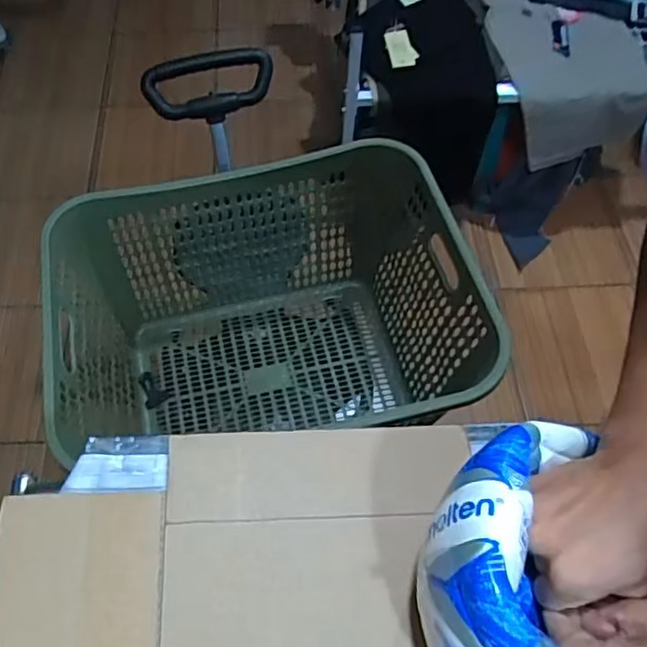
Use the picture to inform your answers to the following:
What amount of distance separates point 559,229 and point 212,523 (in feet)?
5.487

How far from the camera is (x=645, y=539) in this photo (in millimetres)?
383

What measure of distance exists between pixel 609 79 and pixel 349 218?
33.74 inches

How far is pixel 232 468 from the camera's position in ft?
1.603

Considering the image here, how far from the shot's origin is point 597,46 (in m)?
1.548

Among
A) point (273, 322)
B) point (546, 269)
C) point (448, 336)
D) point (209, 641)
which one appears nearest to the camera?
point (209, 641)

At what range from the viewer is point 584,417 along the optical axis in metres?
1.697

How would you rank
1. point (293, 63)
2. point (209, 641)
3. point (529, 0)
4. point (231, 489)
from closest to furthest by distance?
point (209, 641), point (231, 489), point (529, 0), point (293, 63)

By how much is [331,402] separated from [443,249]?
33.1 centimetres

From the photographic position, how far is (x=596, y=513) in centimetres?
39.1

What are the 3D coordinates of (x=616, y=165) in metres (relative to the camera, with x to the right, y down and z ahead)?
(0.888, -0.488, 1.936)

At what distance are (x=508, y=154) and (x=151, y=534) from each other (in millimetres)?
1533

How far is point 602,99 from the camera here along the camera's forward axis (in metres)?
1.466

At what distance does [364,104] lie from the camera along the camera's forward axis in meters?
1.470

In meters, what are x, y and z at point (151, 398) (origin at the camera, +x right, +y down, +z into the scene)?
(-0.294, 0.128, 1.006)

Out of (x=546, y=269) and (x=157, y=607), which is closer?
(x=157, y=607)

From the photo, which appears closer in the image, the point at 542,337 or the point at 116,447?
the point at 116,447

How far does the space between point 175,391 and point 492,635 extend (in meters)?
0.763

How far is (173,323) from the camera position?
1.063 metres

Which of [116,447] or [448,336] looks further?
[448,336]

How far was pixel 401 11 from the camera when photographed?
1.515 metres

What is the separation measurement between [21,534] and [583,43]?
1.655 m

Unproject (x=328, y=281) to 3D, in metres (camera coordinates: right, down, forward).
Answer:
(0.006, -0.078, 1.119)
